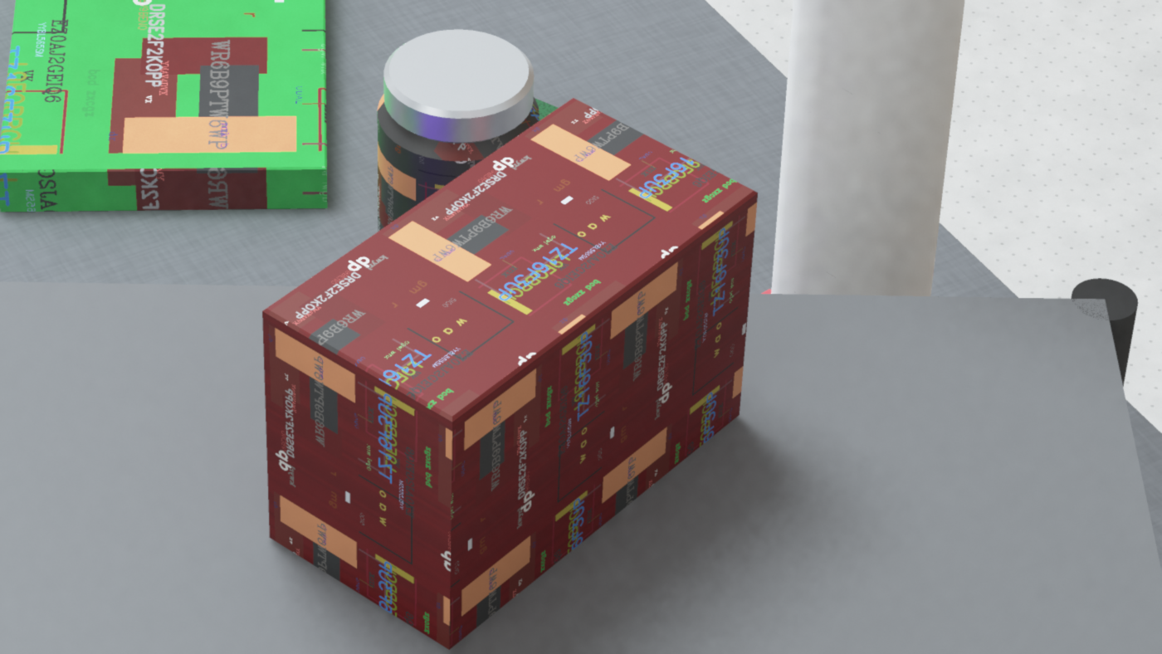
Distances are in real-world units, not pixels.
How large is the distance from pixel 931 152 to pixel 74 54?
0.55 meters

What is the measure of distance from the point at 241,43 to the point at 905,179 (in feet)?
1.71

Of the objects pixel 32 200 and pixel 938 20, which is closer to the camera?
pixel 938 20

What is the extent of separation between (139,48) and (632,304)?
0.68 metres

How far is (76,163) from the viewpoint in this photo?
1.44 metres

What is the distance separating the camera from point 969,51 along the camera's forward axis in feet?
8.98

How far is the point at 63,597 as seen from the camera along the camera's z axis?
0.89m

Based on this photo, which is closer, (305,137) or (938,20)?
(938,20)

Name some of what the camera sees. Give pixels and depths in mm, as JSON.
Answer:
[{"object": "box", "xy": [506, 368], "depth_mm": 842}]

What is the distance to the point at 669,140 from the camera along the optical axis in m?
1.51

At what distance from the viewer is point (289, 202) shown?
1456 mm

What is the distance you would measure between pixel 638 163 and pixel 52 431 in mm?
175

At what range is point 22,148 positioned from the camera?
144.9 centimetres

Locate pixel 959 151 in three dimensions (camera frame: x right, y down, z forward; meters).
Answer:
(0.287, -0.133, 2.637)

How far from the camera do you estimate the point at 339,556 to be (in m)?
0.89

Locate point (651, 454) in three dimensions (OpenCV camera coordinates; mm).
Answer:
(19, 34, 917)

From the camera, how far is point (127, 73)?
4.896 ft
